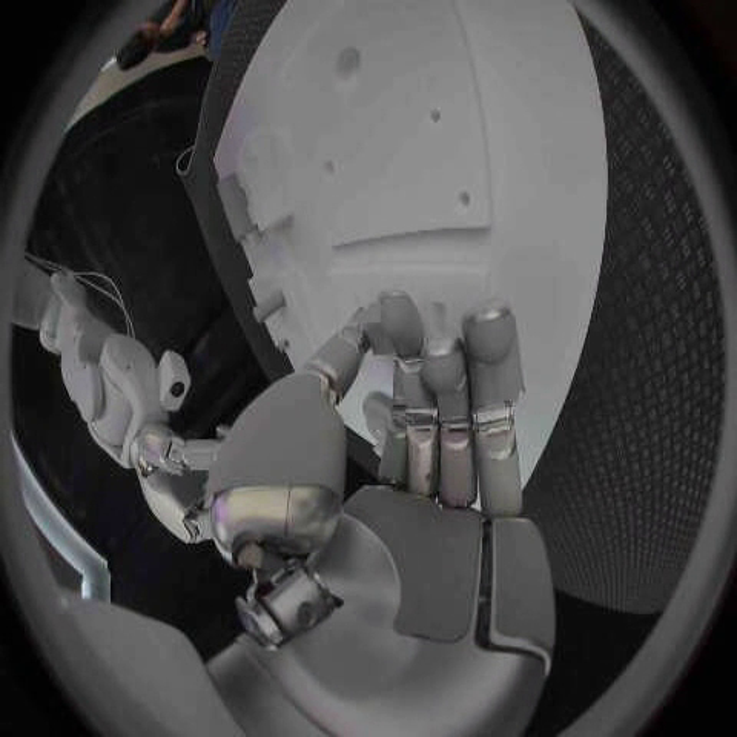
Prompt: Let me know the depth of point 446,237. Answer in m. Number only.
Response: 0.094

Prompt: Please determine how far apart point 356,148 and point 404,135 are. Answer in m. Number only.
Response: 0.029

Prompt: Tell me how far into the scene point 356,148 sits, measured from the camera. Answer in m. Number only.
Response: 0.089

